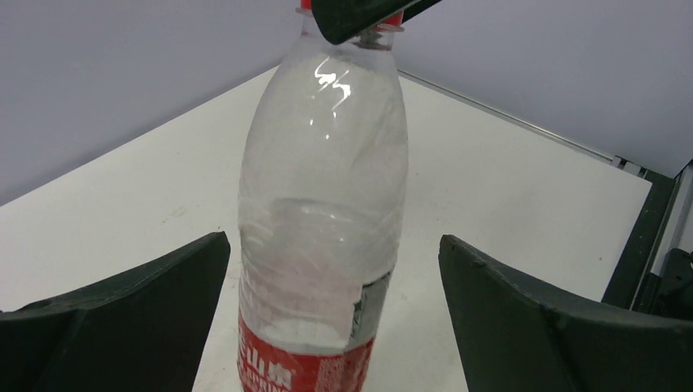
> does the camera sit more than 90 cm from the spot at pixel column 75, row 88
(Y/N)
N
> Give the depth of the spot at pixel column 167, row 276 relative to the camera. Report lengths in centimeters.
~9.9 cm
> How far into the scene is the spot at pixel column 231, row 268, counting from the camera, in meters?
~0.442 m
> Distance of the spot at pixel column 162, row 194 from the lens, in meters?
~0.524 m
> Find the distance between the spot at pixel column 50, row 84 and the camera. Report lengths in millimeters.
~480 mm
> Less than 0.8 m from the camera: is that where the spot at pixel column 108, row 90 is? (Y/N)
Y
